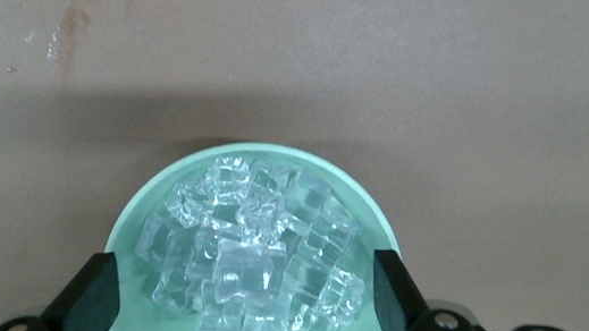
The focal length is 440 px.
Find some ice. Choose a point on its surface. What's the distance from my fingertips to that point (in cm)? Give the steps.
Where the fingertips would meet: pixel (246, 261), depth ≈ 16.4 cm
Ice: pixel (218, 320), depth ≈ 22.6 cm
Ahead = object depth − fingertip depth = 22.6 − 16.4 = 6.2 cm
Right of the fingertips ≈ -1.8 cm
Down from the fingertips ≈ 5.4 cm
Straight-line distance = √(ahead² + right² + down²) = √(6.2² + (-1.8)² + 5.4²) = 8.4 cm
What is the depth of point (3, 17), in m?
0.236
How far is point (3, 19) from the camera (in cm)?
23.7
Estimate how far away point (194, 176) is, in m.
0.203
